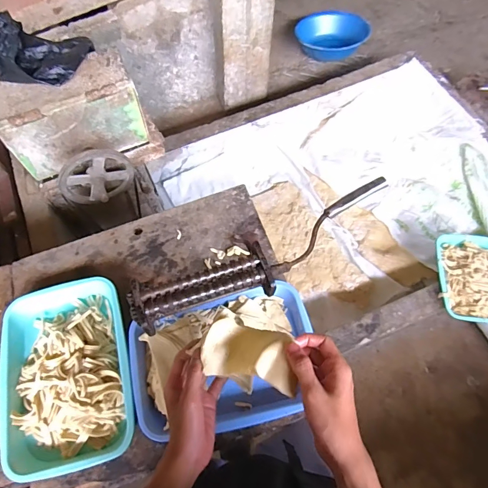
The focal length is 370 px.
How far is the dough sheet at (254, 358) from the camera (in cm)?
45.9
